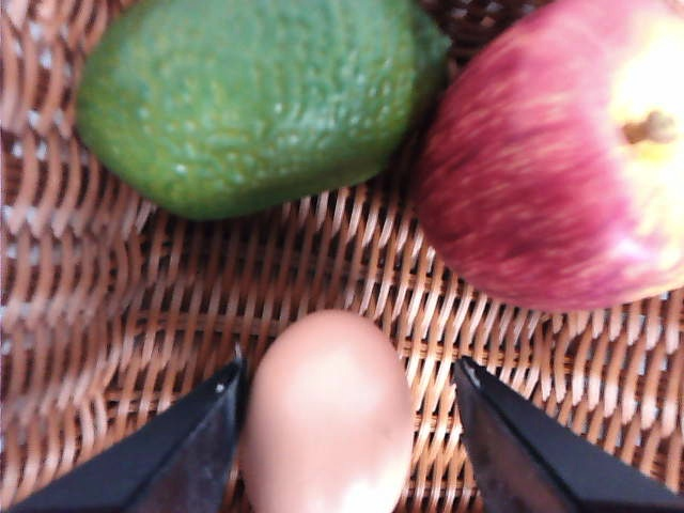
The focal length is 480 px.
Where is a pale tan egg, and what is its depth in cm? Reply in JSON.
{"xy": [325, 421], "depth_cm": 10.8}
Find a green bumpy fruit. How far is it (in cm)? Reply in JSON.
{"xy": [258, 102], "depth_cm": 9.1}
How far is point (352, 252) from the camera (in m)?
0.15
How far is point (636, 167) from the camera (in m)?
0.09
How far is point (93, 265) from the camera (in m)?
0.12
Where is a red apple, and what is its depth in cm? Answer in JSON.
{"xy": [556, 160], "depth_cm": 8.7}
